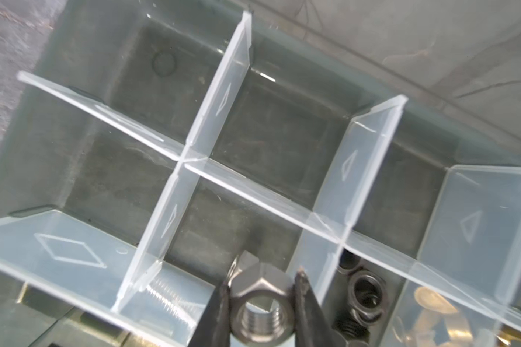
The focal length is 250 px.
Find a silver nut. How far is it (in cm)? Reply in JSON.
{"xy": [368, 299], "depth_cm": 14.9}
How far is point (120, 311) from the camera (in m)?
0.101
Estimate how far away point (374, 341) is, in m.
0.158
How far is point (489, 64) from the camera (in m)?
0.165
